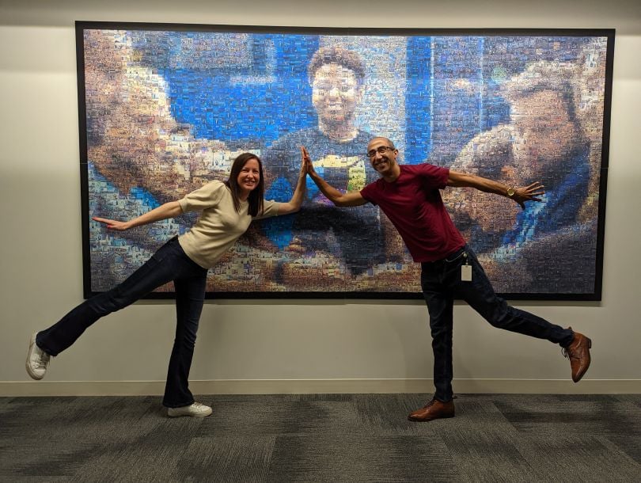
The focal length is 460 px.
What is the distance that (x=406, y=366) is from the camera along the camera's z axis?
2803 millimetres

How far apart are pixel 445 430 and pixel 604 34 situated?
238cm

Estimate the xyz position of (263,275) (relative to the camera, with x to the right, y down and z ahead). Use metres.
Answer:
(-0.34, 0.20, 2.73)

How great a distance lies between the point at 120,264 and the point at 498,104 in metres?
2.38

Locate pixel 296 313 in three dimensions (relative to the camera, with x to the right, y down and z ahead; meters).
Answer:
(-0.14, 0.43, 2.77)

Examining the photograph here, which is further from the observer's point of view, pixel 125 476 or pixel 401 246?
pixel 401 246

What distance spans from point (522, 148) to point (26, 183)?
2.88 m

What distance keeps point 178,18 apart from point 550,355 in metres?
2.96

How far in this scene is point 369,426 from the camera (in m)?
2.36

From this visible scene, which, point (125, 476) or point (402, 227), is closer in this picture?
point (125, 476)

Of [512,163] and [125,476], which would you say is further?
[512,163]

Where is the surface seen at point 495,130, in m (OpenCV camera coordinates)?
(1.01, -0.64, 2.67)

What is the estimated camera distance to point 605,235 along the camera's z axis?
2766 mm

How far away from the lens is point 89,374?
109 inches

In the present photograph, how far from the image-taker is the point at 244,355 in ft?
9.12

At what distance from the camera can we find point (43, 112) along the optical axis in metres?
2.65

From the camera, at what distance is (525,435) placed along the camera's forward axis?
2273 mm

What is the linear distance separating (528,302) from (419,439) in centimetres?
111

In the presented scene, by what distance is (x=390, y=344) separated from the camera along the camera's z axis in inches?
110

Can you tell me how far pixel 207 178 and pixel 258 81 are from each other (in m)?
0.62

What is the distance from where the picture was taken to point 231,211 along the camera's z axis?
7.81 ft
